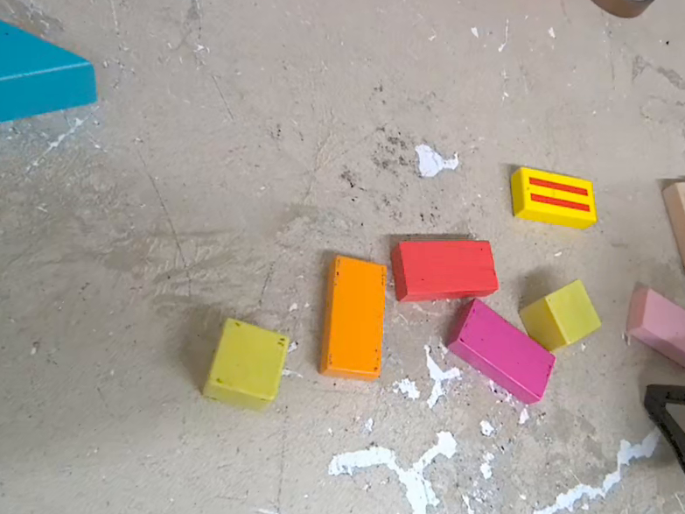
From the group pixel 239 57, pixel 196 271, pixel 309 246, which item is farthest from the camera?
pixel 239 57

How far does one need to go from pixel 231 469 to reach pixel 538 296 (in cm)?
20.6

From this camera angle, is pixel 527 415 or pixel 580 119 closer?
pixel 527 415

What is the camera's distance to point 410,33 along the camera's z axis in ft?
1.314

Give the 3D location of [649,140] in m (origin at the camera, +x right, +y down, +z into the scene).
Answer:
(0.242, -0.085, 0.441)

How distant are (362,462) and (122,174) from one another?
178mm

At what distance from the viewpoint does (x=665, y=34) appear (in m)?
0.492

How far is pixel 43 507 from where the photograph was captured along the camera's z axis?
9.99 inches

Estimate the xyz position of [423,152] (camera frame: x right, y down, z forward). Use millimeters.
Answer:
(53, -60, 371)

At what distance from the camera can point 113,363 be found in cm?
28.0

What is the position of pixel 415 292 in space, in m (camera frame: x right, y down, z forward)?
(0.042, 0.019, 0.319)

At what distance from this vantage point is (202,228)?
1.029ft

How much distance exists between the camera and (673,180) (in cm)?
43.5

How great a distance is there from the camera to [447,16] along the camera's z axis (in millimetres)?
416

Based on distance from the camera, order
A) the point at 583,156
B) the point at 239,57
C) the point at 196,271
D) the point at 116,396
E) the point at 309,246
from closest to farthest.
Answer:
1. the point at 116,396
2. the point at 196,271
3. the point at 309,246
4. the point at 239,57
5. the point at 583,156

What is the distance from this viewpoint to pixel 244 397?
267 millimetres

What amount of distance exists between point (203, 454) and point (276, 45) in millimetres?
220

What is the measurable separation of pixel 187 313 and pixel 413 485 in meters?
0.139

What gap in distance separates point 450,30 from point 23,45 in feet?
0.829

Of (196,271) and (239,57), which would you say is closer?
(196,271)

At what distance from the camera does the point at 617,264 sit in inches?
15.33

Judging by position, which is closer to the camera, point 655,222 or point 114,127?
point 114,127

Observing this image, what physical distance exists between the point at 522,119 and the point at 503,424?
20.0 centimetres
